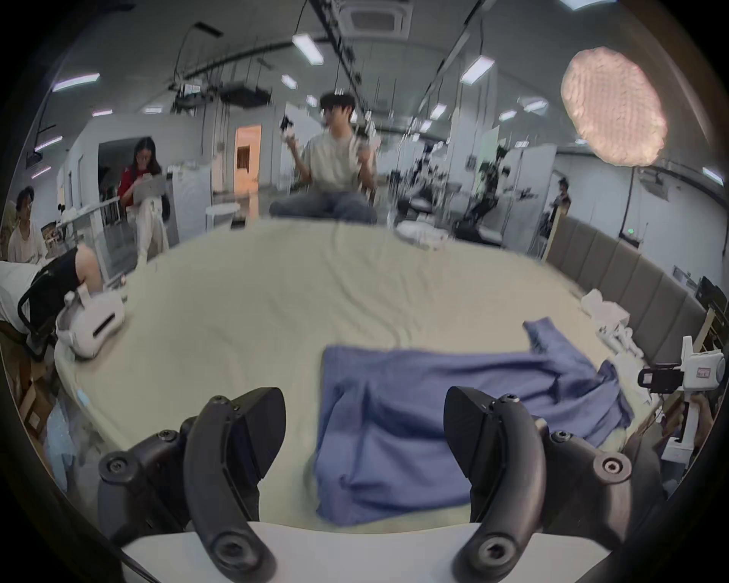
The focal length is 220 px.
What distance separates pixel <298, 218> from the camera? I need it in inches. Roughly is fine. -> About 46 in.
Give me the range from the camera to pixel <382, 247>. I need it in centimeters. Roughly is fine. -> Roughly 79 cm.
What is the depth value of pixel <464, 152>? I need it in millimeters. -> The depth is 4520 mm.
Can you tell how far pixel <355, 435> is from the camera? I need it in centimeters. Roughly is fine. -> It's 22 cm away.
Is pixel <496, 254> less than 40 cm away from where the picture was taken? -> No
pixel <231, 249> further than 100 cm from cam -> No
